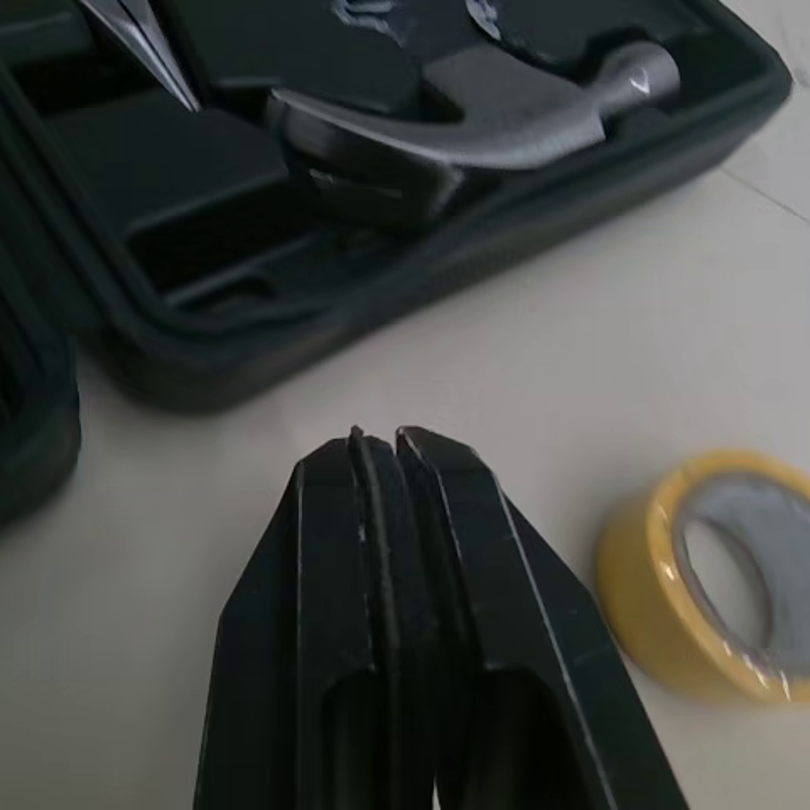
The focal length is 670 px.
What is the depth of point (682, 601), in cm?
11.6
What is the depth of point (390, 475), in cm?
7.6
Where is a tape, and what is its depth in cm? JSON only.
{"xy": [728, 572], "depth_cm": 14.0}
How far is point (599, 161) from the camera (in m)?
0.158
